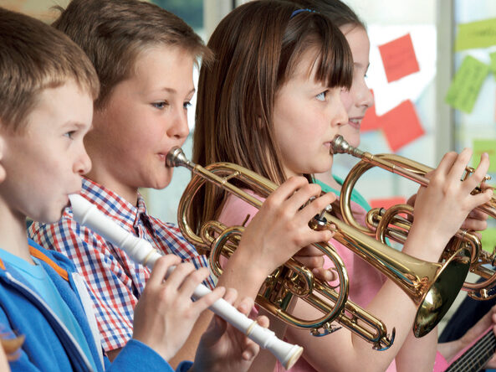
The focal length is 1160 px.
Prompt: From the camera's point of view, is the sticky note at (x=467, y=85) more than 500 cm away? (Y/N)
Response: N

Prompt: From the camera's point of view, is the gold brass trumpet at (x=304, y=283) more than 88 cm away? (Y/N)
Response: Y

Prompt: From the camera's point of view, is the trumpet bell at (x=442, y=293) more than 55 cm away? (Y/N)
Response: Y

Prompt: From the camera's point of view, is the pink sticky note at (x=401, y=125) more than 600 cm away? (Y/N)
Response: N

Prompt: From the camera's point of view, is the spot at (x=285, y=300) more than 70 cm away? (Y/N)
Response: Y

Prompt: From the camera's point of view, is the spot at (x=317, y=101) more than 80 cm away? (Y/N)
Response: Y

